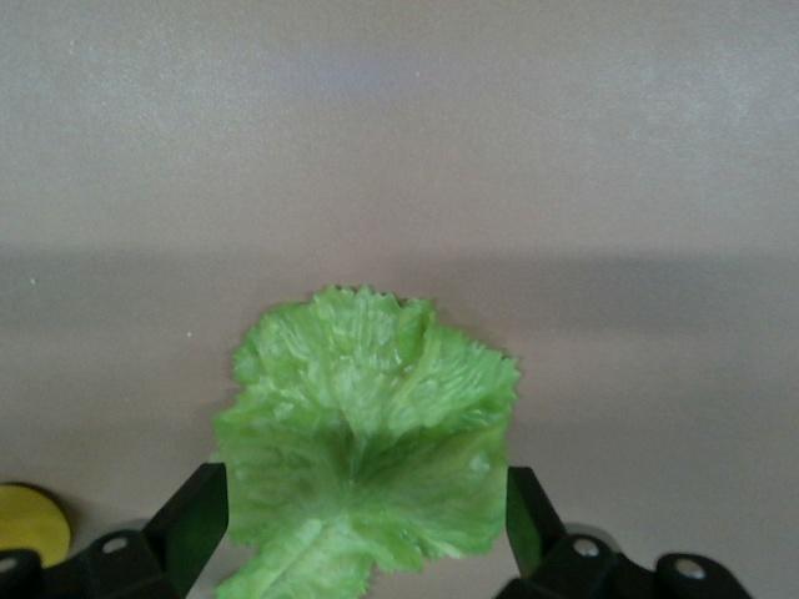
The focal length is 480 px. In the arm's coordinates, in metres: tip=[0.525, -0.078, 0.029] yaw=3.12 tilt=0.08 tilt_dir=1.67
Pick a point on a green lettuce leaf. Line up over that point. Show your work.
Green lettuce leaf: pixel (362, 433)
Where the gripper would land: (373, 447)
Offset right in the image ≈ -0.004 m
Offset up in the image ≈ 0.006 m
Image right, in the arm's axes = (cos(yaw), sin(yaw)) = (cos(3.12), sin(3.12)) = (-1.000, 0.022)
Image up, in the arm's axes = (-sin(yaw), cos(yaw)) = (-0.022, -1.000)
Move = offset right × image right + offset up × image up = -0.004 × (-1.000, 0.022) + 0.006 × (-0.022, -1.000) = (0.004, -0.006) m
Goal = tip + move = (0.525, -0.078) + (0.004, -0.006) = (0.529, -0.084) m
Distance to move = √(0.004² + (-0.006)²) = 0.007 m
Lined up before the move (within 0.02 m)? 0.007 < 0.02, so yes
